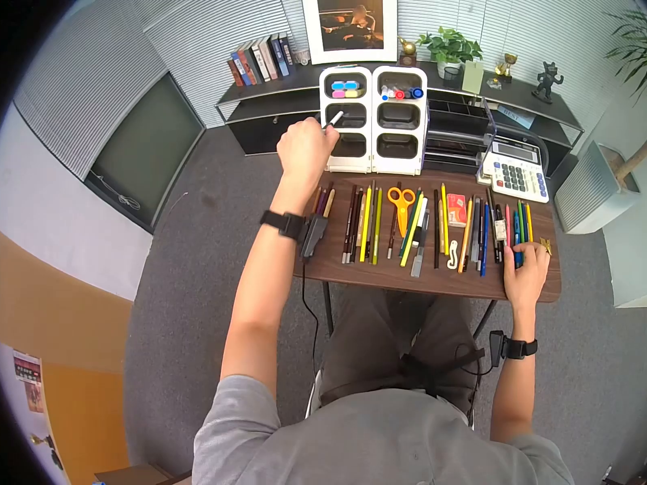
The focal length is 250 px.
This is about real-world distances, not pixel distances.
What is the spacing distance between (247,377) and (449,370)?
44.1cm

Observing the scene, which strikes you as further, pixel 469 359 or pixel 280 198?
pixel 469 359

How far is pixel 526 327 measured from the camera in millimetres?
305

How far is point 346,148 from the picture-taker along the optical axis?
564 mm

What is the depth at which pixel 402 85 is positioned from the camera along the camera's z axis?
0.465m

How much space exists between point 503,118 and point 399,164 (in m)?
1.146

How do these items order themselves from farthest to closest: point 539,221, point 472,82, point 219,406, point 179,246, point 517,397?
point 179,246
point 472,82
point 539,221
point 517,397
point 219,406

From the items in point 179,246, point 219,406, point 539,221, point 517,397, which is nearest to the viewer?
point 219,406

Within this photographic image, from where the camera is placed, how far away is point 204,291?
4.397 ft

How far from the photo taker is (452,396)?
41.5cm

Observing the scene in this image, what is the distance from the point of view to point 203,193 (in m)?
1.680

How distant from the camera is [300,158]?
34.7 centimetres

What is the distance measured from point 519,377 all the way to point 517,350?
5.2cm

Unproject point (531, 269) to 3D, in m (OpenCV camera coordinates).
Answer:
(0.356, 0.043, 0.314)

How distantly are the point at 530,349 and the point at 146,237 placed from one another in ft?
7.377

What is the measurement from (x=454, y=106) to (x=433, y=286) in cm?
137.9

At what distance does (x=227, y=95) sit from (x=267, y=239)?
1389mm

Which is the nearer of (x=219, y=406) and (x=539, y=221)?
(x=219, y=406)

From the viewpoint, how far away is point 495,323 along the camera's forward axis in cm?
92.1

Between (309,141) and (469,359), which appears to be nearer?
(309,141)

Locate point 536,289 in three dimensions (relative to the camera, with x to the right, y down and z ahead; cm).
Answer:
(37.0, 7.9, 30.9)

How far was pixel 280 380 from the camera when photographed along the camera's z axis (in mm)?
1052

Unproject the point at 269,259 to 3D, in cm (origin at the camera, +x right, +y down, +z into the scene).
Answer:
(-7.5, 2.3, 33.7)
